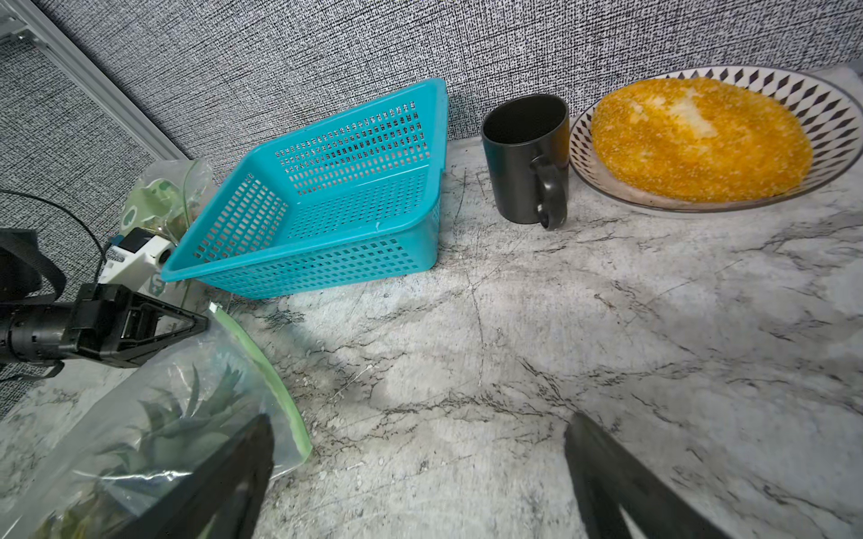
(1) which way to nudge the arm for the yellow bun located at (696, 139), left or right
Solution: right
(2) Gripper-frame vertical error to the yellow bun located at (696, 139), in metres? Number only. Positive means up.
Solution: 0.061
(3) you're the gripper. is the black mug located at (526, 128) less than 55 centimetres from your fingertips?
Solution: Yep.
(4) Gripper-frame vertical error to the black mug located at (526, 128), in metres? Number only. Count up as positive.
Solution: 0.063
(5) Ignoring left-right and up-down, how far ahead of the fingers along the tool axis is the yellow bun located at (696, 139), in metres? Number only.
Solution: 0.202
